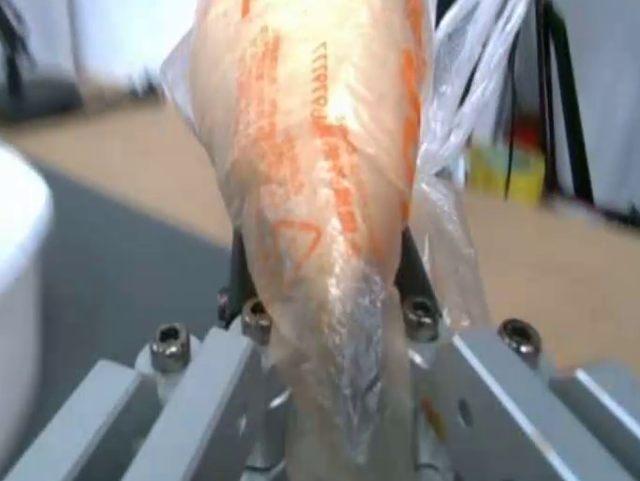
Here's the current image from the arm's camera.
(1) In terms of distance from the camera, does the spot at [156, 181] exceed the spot at [152, 40]? (yes/no)
Solution: No.
(2) quick check: the spot at [75, 239] or the spot at [614, 69] closer to cam?
Solution: Measured from the camera, the closer of the spot at [75, 239] and the spot at [614, 69] is the spot at [75, 239].
(3) I want the one farther from the camera, the spot at [630, 39] or the spot at [6, 332].
Solution: Of the spot at [630, 39] and the spot at [6, 332], the one farther from the camera is the spot at [630, 39].
(4) Please report the distance between the lens and the spot at [597, 158]. Roughly is fine.
Solution: Relative to the camera, the spot at [597, 158] sits at a depth of 249 centimeters.
(5) For the log: distance between the spot at [152, 40] and the spot at [75, 239]? Roughly is fine.
Solution: The spot at [152, 40] and the spot at [75, 239] are 42 centimeters apart.
